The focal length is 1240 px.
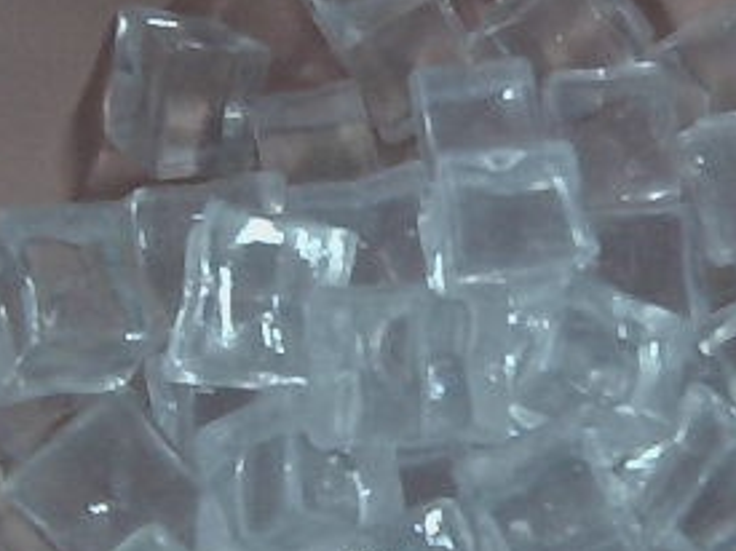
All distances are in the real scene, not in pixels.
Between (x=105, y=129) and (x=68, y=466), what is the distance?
0.056 meters

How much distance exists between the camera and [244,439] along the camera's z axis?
177 millimetres

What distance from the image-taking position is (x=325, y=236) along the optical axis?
18.1cm

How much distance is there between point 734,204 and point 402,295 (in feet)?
0.175

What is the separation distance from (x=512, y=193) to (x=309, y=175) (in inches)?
1.38

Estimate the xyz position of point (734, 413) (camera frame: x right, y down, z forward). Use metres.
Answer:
(0.055, 0.021, 0.185)

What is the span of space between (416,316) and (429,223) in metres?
0.015

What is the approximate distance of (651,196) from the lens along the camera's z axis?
0.189 meters

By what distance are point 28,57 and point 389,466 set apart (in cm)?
8.6

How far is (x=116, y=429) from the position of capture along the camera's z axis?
0.180m

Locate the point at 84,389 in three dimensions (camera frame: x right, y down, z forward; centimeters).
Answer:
(-4.0, 1.6, 18.3)

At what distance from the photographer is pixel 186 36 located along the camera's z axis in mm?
198

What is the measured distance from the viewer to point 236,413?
17.9 centimetres

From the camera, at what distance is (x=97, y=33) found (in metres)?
0.204

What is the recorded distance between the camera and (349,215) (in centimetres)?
18.7

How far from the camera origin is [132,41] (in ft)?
0.660

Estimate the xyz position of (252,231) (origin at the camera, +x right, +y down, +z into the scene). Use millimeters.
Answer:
(-16, -6, 182)

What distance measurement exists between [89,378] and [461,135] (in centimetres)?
6.5
